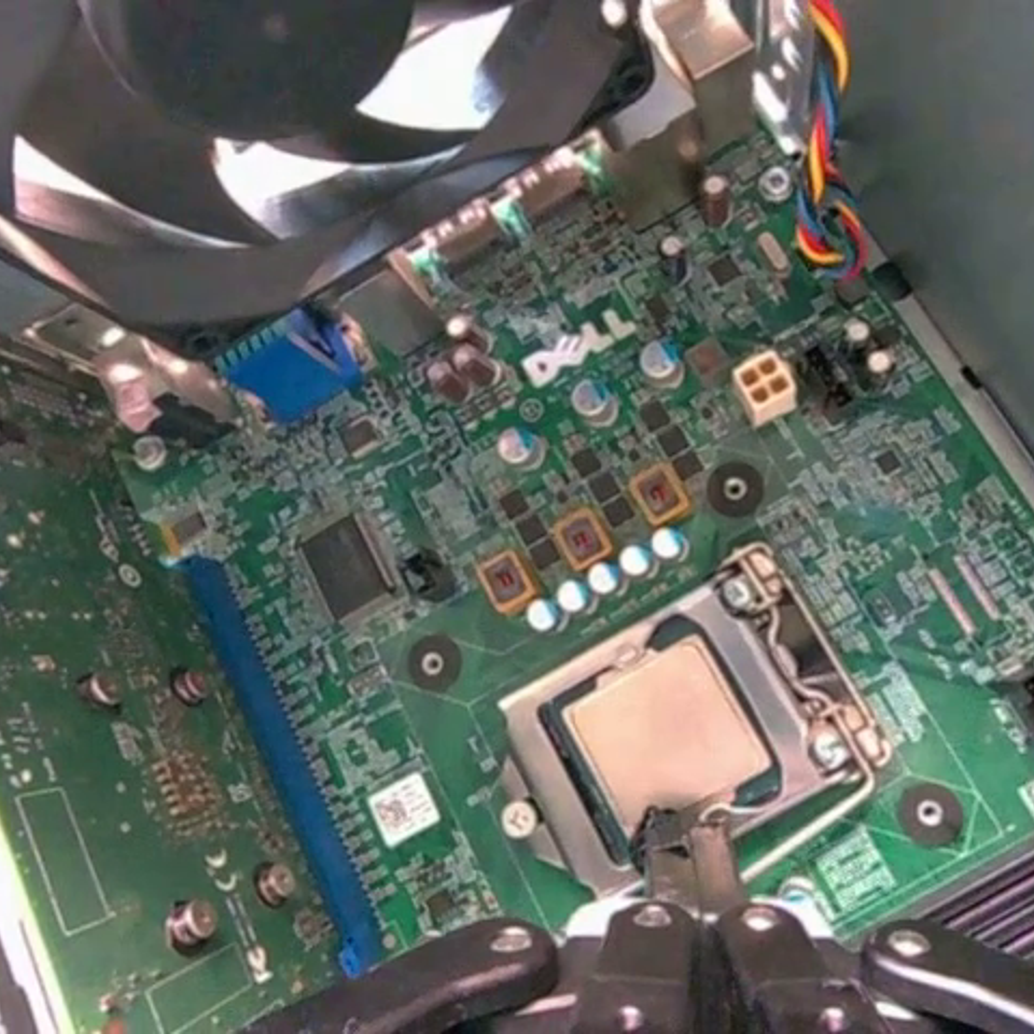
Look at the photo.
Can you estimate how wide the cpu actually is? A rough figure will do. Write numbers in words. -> Three centimetres
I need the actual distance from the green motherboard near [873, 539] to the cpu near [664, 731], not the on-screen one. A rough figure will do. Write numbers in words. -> Six centimetres
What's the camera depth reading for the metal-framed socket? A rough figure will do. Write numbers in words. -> Seventeen centimetres
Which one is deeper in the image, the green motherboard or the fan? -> The green motherboard
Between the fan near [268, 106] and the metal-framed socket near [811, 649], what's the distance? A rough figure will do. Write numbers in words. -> Thirteen centimetres
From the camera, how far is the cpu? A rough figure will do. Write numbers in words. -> Seventeen centimetres
